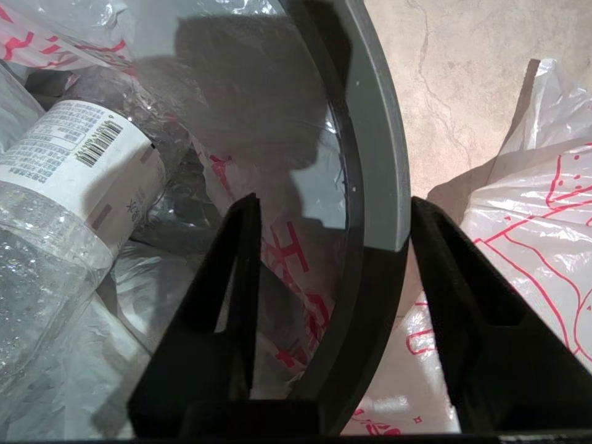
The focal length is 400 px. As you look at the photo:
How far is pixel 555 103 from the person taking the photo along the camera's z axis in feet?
1.226

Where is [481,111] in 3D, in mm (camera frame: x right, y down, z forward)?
(183, -108, 383)

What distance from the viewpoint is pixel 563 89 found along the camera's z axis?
373mm

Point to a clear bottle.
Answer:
[71, 166]

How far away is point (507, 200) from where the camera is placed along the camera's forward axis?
0.327 metres

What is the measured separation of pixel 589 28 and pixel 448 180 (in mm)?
192

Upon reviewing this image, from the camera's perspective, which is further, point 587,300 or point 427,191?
point 427,191

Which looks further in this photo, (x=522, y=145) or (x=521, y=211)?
(x=522, y=145)

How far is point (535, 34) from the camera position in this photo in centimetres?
36.5

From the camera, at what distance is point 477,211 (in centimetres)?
32.7

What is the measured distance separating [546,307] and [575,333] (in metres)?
0.048

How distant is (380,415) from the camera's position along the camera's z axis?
12.65 inches

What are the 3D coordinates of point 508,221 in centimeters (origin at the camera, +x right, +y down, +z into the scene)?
(17.6, 0.0, 32.2)

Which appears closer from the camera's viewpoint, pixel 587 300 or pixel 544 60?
pixel 587 300

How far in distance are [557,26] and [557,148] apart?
12.0 centimetres

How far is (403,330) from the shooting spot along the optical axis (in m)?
0.315

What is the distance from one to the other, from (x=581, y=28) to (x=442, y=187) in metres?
0.195

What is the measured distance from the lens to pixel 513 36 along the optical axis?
36.5 centimetres
